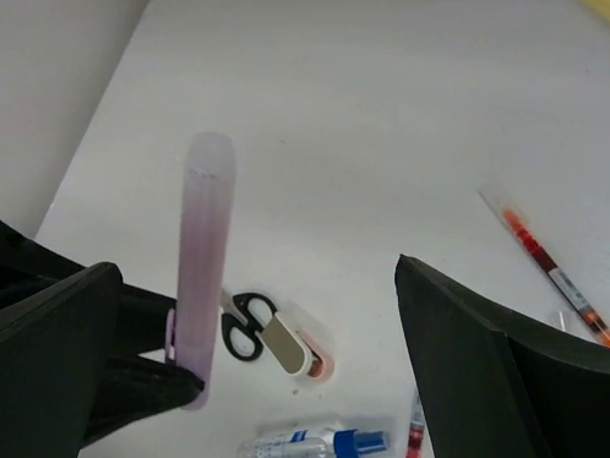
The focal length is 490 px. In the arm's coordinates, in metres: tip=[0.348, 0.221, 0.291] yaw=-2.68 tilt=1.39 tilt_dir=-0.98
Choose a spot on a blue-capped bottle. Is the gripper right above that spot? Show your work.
Blue-capped bottle: at (316, 450)
Going straight down, the gripper lands at: (257, 270)
Error right in the picture ≈ -0.118 m (measured parallel to the ground, though from here the point appears right of the landing spot)
Error up in the picture ≈ -0.048 m
Picture right, in the arm's axes = (cos(yaw), sin(yaw)) = (cos(-2.68), sin(-2.68)) = (-0.895, -0.445)
Picture up, in the arm's axes = (-sin(yaw), cos(yaw)) = (0.445, -0.895)
Move = error right × picture right + error up × picture up = -0.118 × (-0.895, -0.445) + (-0.048) × (0.445, -0.895) = (0.084, 0.095) m
Target = tip + move = (0.348, 0.221) + (0.084, 0.095) = (0.432, 0.316) m
Length of the move = √(0.084² + 0.095²) = 0.127 m
Lined up (within 0.02 m)? 0.127 ≥ 0.02, so no
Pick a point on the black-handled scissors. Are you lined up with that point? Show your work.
Black-handled scissors: at (243, 323)
Going straight down, the gripper lands at: (257, 270)
Error right in the picture ≈ -0.202 m
Error up in the picture ≈ 0.064 m (measured parallel to the ground, though from here the point appears below the landing spot)
Picture right, in the arm's axes = (cos(yaw), sin(yaw)) = (cos(-2.68), sin(-2.68)) = (-0.895, -0.445)
Picture up, in the arm's axes = (-sin(yaw), cos(yaw)) = (0.445, -0.895)
Move = error right × picture right + error up × picture up = -0.202 × (-0.895, -0.445) + 0.064 × (0.445, -0.895) = (0.209, 0.033) m
Target = tip + move = (0.348, 0.221) + (0.209, 0.033) = (0.557, 0.254) m
Length of the move = √(0.209² + 0.033²) = 0.212 m
Lined up (within 0.02 m)? 0.212 ≥ 0.02, so no
